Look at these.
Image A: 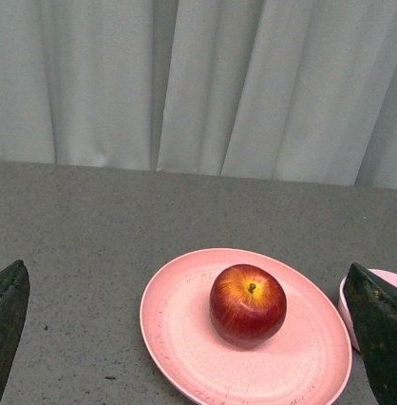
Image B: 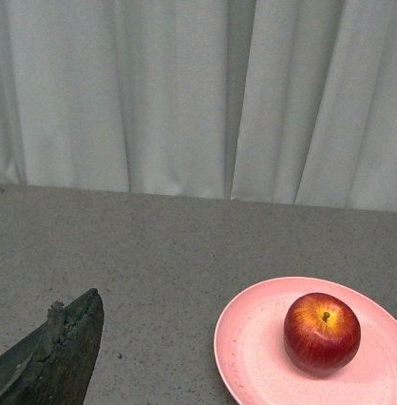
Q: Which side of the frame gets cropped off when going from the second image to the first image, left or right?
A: Left
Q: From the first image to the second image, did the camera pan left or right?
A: Left
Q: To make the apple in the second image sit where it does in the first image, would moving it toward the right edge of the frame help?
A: No
